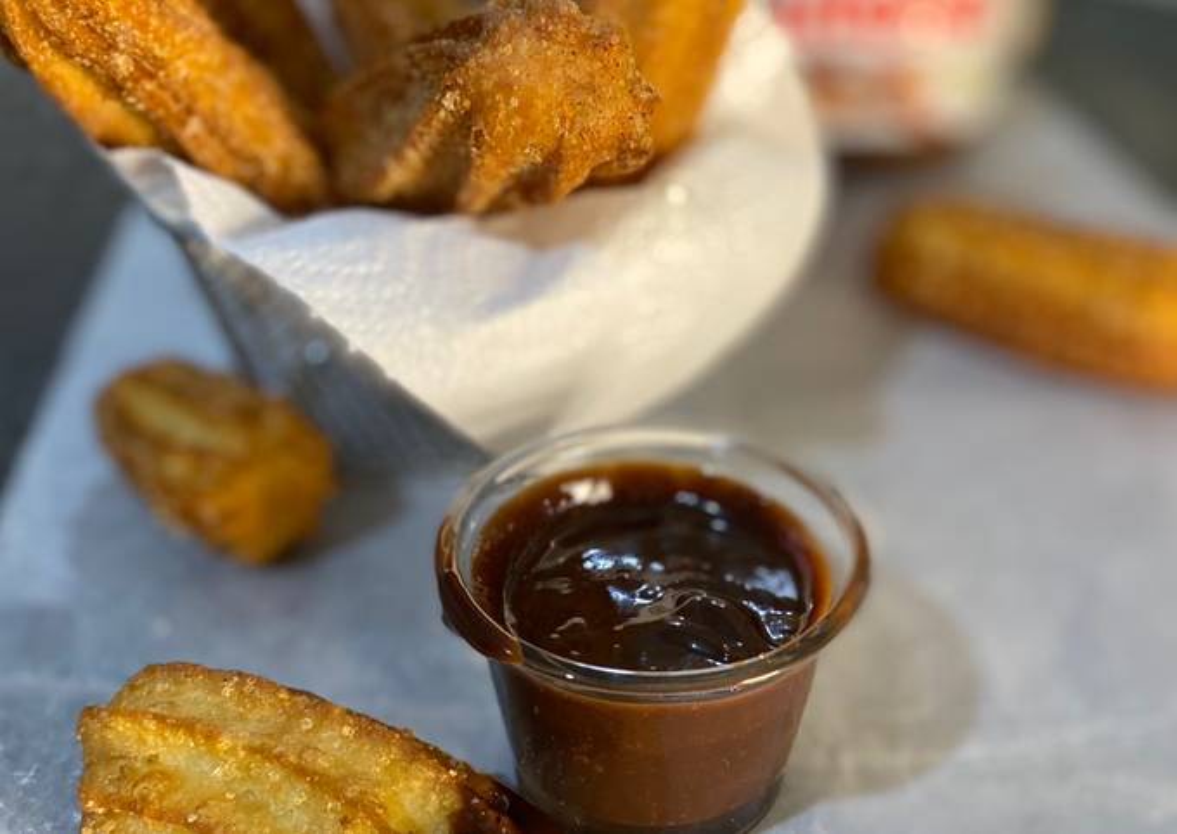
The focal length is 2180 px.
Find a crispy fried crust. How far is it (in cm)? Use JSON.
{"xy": [218, 457], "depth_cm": 35.9}
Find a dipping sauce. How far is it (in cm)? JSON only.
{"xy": [648, 570], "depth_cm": 31.0}
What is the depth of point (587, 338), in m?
0.344
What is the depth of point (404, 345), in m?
0.331
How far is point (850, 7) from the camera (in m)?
0.478
